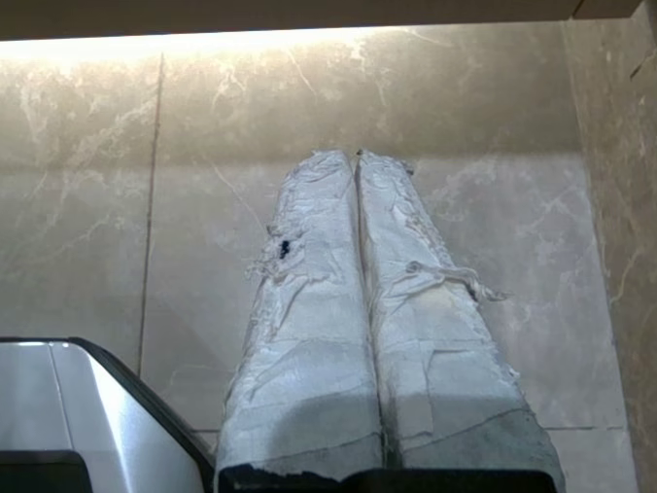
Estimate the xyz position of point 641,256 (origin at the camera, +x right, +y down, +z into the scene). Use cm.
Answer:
(31.5, 0.9, 63.8)

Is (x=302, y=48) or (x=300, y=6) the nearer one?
(x=300, y=6)

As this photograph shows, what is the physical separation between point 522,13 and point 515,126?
20.2 cm

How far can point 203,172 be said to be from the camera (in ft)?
2.474

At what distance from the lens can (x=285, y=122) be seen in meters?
0.768

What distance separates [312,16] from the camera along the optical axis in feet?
1.902

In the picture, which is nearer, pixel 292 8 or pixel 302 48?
pixel 292 8

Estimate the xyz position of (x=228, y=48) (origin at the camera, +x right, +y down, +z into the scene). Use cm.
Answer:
(-13.3, -26.4, 80.0)

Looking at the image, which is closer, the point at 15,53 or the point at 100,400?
the point at 100,400

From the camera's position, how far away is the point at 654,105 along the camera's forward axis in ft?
1.957

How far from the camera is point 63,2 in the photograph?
541mm

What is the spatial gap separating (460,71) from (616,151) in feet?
0.705

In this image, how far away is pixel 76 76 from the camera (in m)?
0.794

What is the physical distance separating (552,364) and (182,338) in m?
0.409

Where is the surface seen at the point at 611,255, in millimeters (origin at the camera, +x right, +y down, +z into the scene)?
(313, 8, 701)

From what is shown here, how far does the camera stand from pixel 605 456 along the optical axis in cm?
66.8

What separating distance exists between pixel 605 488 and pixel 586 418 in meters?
0.069

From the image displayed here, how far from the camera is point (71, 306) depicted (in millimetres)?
715

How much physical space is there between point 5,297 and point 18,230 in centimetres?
8.3

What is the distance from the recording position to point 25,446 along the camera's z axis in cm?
45.9

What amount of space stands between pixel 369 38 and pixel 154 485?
59.0 cm
